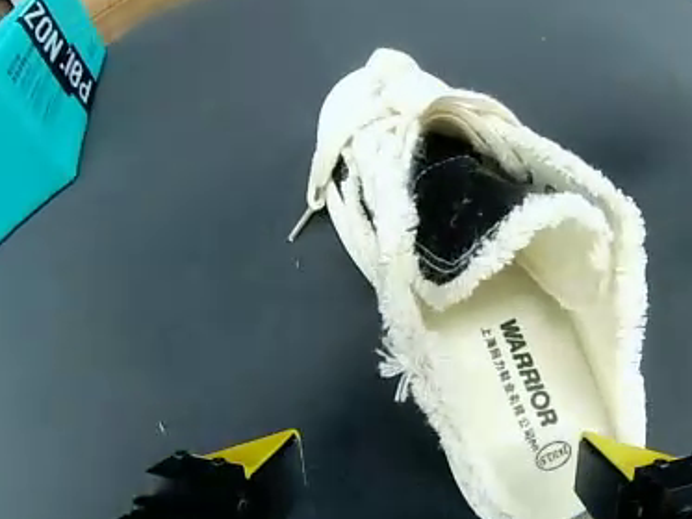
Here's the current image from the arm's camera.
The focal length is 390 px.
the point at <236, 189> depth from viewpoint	24 cm
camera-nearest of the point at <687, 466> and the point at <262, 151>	the point at <687, 466>
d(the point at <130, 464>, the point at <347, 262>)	18 cm
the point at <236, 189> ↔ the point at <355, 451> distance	17 cm
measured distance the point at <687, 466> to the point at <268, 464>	11 cm
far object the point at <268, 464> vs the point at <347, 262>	the point at <347, 262>
